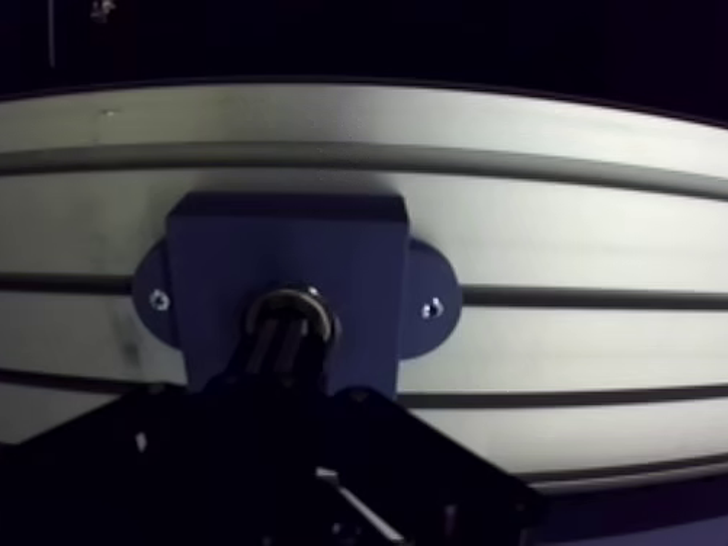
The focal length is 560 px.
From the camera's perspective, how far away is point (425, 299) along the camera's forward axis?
0.19m

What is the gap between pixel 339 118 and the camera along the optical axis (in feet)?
0.57

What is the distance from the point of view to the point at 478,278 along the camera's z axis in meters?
0.20

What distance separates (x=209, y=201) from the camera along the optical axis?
6.92 inches

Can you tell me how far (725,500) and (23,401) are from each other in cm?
36.7

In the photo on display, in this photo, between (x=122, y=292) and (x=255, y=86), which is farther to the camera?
(x=122, y=292)

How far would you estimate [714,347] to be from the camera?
0.22 meters

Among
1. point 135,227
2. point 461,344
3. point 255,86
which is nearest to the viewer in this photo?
point 255,86

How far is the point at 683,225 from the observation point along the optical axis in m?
0.19

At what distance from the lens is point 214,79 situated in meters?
0.17

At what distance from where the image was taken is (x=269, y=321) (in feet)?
0.56

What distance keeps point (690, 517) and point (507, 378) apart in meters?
0.14

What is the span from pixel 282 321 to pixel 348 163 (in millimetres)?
58

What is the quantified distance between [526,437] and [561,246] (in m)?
0.09

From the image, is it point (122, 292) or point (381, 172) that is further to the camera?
point (122, 292)

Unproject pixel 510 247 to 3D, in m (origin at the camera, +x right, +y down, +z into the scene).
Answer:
(0.052, -0.009, 0.195)

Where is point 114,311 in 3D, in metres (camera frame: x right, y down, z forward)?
(-0.099, 0.015, 0.205)

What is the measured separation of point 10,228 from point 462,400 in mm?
200

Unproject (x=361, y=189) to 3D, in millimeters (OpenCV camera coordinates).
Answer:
(-1, -28, 185)

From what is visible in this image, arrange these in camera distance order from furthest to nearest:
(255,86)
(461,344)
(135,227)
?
(461,344)
(135,227)
(255,86)

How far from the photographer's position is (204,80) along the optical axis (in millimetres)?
170

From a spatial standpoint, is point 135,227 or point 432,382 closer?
point 135,227

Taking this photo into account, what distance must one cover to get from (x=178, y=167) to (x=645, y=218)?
6.73 inches
